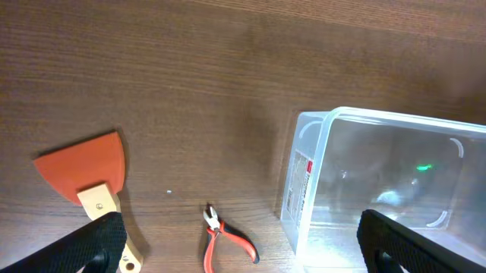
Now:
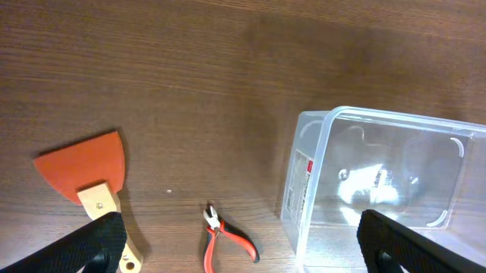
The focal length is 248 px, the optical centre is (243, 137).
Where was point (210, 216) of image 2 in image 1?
[210, 217]
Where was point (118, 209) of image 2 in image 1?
[118, 210]
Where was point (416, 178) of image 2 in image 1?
[416, 179]
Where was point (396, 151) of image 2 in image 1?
[396, 151]
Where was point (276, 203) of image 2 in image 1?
[276, 204]
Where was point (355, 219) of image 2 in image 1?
[355, 220]
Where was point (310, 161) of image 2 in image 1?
[310, 162]
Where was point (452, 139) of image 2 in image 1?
[451, 139]
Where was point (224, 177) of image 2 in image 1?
[224, 178]
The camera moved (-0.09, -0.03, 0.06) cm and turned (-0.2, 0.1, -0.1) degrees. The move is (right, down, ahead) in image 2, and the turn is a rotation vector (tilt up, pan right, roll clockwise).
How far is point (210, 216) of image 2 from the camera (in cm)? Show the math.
Match in image 1: (210, 217)
Lens distortion: small
With the camera's turn undone = (210, 217) rotated by (0.2, -0.1, 0.1) degrees = (209, 216)
Shift in x = 209 - 210 = -1 px, too small to triangulate
Depth by eye ≈ 33.2 cm
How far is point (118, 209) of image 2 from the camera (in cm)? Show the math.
Match in image 1: (118, 210)
Lens distortion: small
With the camera's turn undone = (118, 210) rotated by (0.2, -0.1, 0.1) degrees = (117, 209)
Shift in x = 117 - 118 = -1 px, too small to triangulate
Depth by eye ≈ 30.5 cm
